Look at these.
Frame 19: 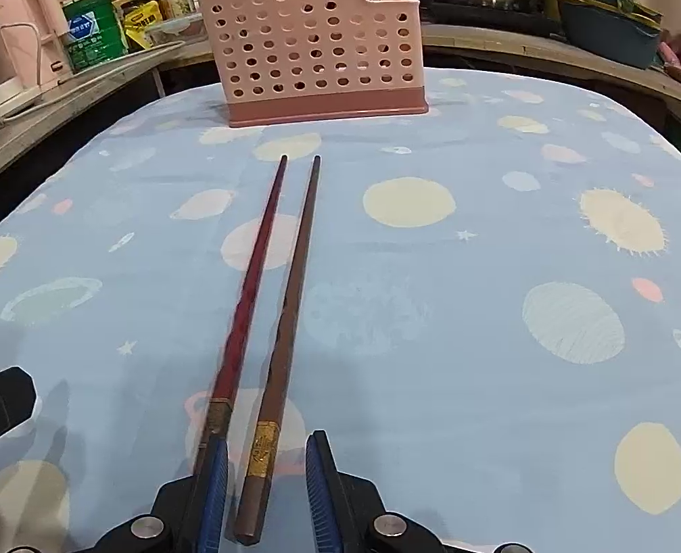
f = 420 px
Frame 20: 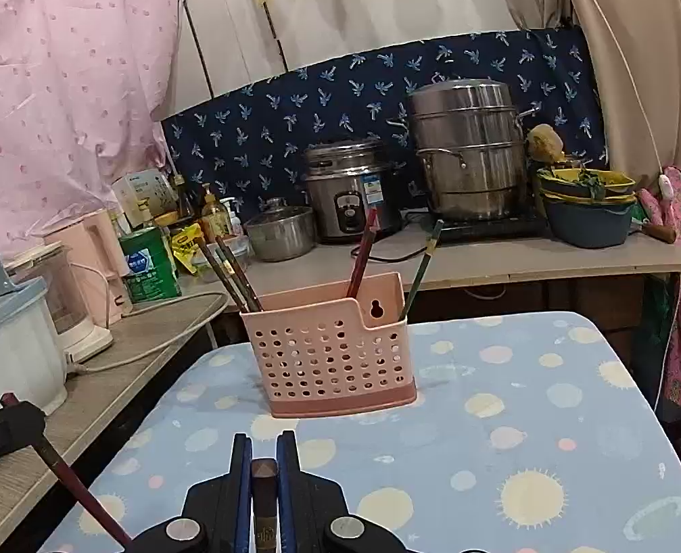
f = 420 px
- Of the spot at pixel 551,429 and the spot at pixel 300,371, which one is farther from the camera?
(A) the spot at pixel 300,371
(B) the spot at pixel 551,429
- (A) the spot at pixel 300,371
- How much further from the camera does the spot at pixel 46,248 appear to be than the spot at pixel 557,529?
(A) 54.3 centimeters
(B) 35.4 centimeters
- (B) 35.4 centimeters
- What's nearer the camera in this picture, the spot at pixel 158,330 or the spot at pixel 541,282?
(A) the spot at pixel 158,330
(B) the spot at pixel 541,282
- (A) the spot at pixel 158,330
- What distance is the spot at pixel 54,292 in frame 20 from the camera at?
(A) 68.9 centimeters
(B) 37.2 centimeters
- (A) 68.9 centimeters
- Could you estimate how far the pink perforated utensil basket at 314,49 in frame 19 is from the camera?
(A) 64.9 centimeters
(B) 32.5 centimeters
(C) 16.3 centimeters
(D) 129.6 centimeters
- (B) 32.5 centimeters
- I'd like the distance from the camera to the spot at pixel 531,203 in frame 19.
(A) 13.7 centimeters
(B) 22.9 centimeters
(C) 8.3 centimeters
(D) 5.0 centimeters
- (B) 22.9 centimeters
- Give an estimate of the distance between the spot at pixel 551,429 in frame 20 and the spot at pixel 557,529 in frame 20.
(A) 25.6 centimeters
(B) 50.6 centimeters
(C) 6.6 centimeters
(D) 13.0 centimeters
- (D) 13.0 centimeters
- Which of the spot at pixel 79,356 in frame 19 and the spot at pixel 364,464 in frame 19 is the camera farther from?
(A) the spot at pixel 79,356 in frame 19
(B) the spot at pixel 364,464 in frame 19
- (A) the spot at pixel 79,356 in frame 19
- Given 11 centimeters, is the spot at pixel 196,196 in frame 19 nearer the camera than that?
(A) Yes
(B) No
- (B) No
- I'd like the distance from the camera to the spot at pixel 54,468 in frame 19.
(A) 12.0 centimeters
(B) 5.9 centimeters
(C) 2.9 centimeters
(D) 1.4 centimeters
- (A) 12.0 centimeters
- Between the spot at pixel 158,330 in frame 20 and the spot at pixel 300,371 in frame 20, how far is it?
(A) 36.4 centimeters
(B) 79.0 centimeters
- (A) 36.4 centimeters
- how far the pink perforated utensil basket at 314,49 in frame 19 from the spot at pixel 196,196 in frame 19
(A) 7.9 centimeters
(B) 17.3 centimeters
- (B) 17.3 centimeters
